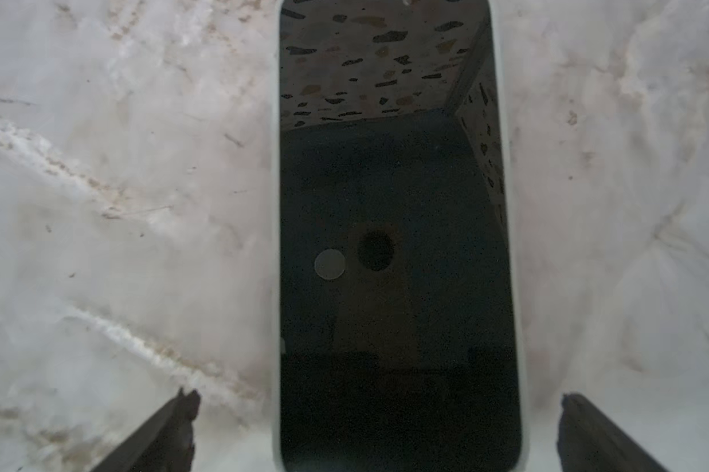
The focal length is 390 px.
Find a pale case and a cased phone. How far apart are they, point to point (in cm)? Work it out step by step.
Pale case: at (277, 332), depth ≈ 11.6 cm
Cased phone: at (396, 238), depth ≈ 12.0 cm
Difference across the image ≈ 4.4 cm
Depth difference = 12.0 − 11.6 = 0.4 cm
Total distance = √(difference across the image² + depth difference²) = √(4.4² + 0.4²) = 4.4 cm
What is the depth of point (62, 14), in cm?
13.7
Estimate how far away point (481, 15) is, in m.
0.127
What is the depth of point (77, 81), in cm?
13.4
